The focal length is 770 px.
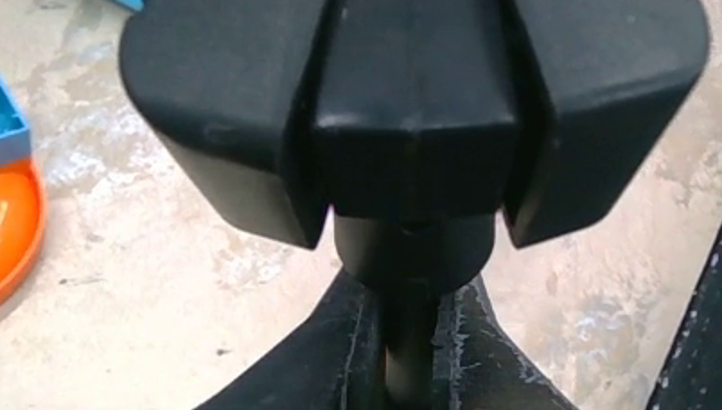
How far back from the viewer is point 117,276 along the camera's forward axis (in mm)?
327

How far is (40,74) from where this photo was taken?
14.45 inches

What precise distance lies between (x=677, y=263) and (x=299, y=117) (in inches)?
15.48

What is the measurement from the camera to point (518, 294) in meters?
0.37

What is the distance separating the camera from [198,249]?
34.3cm

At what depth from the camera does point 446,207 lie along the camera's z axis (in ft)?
0.24

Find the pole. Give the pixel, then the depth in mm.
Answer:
(417, 340), 106 mm

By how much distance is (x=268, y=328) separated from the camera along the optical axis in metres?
0.33

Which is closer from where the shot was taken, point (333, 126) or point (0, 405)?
point (333, 126)

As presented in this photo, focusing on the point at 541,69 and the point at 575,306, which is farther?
the point at 575,306

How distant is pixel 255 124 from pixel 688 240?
1.349 ft

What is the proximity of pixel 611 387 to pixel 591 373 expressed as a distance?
0.01 m

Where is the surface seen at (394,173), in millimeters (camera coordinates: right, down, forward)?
(3, -3, 70)

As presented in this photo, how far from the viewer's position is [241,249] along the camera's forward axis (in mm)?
348

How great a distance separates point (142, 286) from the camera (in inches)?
12.92

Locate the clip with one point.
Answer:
(417, 13)

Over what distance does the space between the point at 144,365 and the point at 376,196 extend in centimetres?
26.0

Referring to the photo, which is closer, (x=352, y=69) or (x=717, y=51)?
(x=352, y=69)

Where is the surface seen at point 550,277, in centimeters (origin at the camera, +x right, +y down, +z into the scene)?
(9.6, 3.6, 38.4)
